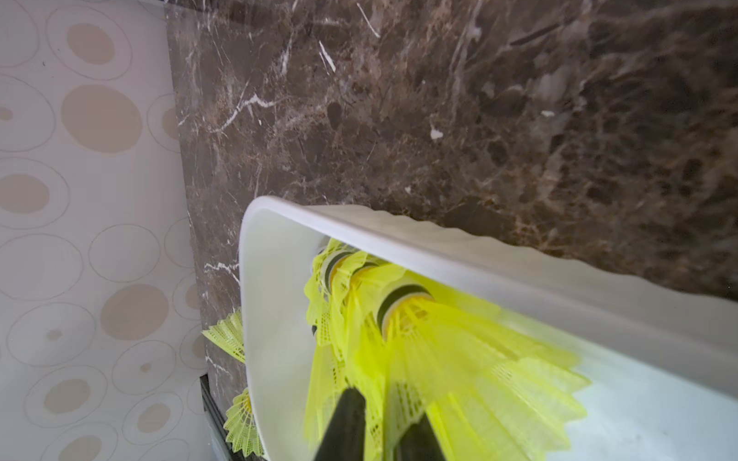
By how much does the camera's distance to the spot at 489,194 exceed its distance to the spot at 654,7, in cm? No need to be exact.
5 cm
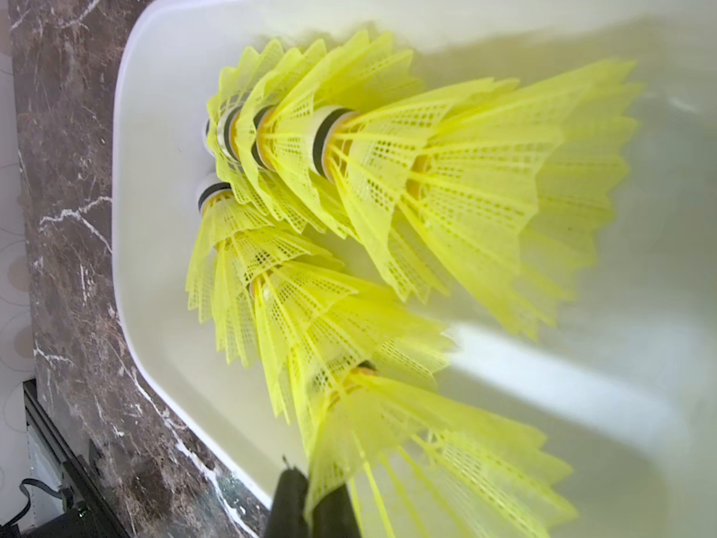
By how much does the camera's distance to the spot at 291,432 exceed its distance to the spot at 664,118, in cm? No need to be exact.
4 cm
